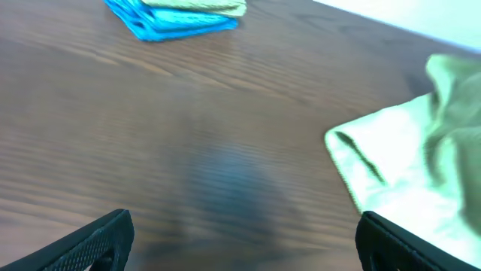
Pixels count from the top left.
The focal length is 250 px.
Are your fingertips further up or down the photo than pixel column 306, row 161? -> down
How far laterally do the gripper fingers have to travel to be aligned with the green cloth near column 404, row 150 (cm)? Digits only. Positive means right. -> 20.3
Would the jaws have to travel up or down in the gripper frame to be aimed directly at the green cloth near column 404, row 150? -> down
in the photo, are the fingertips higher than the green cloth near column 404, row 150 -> no
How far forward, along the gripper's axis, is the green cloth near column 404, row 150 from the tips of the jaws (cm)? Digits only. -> 19.3
